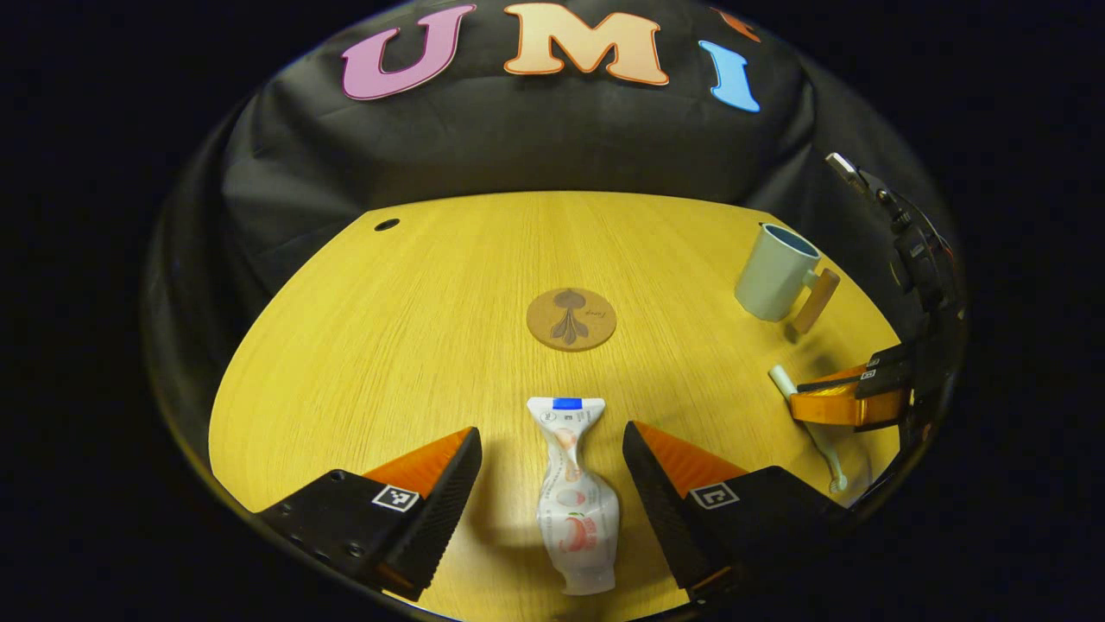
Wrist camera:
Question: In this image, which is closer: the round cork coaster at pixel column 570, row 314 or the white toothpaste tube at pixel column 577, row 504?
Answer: The white toothpaste tube.

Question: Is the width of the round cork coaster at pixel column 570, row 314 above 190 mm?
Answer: Nope.

